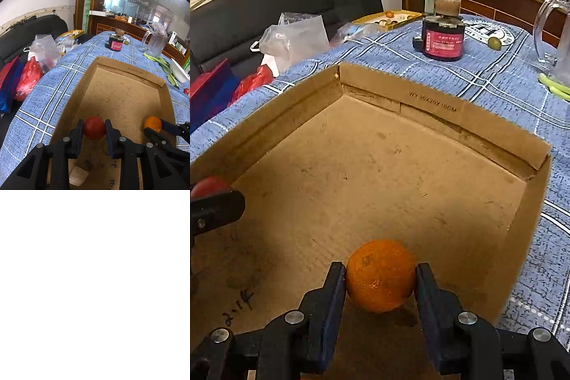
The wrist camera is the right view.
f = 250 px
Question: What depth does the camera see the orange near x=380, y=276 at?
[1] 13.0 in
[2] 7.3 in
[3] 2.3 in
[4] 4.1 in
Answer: [4]

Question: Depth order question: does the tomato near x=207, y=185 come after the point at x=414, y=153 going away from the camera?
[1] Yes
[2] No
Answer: [2]

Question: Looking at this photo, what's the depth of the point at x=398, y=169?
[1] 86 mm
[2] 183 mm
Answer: [2]

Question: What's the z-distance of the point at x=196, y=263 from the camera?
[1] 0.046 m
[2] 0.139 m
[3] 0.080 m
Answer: [2]

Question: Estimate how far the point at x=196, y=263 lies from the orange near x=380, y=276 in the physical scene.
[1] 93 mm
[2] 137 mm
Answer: [2]

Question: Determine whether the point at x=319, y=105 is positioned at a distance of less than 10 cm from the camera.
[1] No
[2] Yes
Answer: [1]

